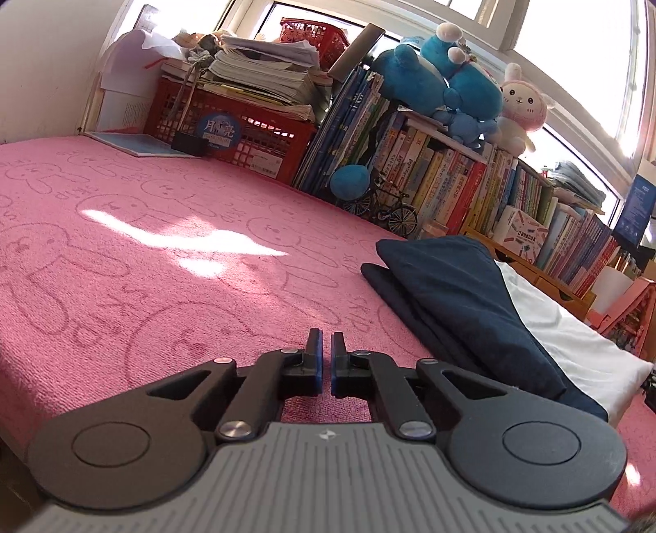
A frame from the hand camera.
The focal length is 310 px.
(1) What distance is the point at [233, 297] from the camera at? Use meters. Digits only.
Solution: 0.179
(2) camera to the point at [526, 150] distance pls
Use meters. Digits only.
Solution: 0.607
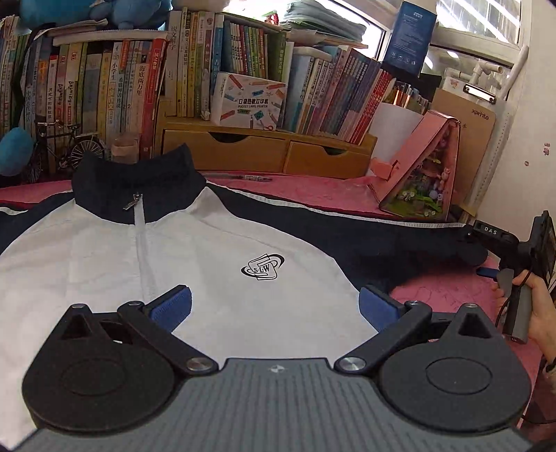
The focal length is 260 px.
(3) What distance is the point at [209, 433] from the camera at? Use meters. Digits only.
Solution: 0.038
(4) camera to the point at [154, 100] distance pls
Use meters. Digits only.
Solution: 0.343
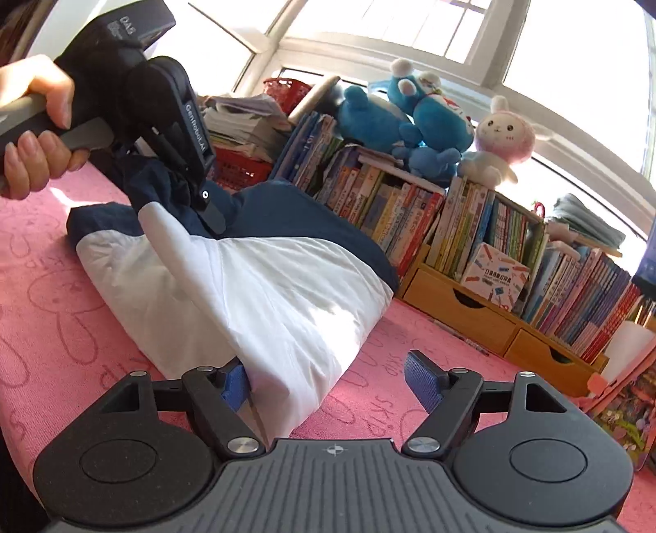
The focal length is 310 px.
(5) What distance is the point at [254, 416] from the camera at? Use meters. Digits only.
Solution: 0.118
(6) camera to the point at [156, 374] distance pls
Use meters. Digits only.
Solution: 0.145
